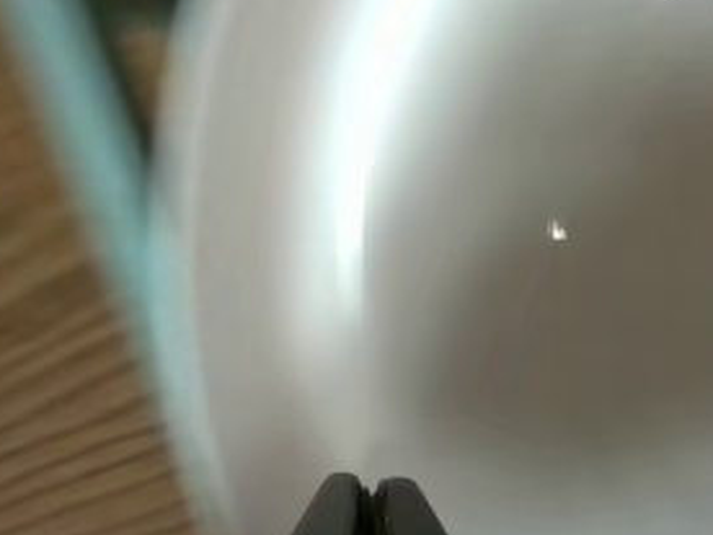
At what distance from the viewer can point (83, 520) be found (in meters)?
0.256

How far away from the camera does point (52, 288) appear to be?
0.244 meters

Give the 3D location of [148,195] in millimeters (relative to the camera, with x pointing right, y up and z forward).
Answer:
(-30, 11, 121)

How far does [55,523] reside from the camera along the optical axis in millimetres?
260

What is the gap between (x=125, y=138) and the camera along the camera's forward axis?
0.118 meters

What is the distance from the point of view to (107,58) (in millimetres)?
120

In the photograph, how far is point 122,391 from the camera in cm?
24.3

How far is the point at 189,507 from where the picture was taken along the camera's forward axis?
9.62 inches

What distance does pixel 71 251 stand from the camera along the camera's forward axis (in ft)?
0.785

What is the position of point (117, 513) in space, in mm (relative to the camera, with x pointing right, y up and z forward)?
(-70, -72, 252)

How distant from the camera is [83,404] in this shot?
0.248 metres
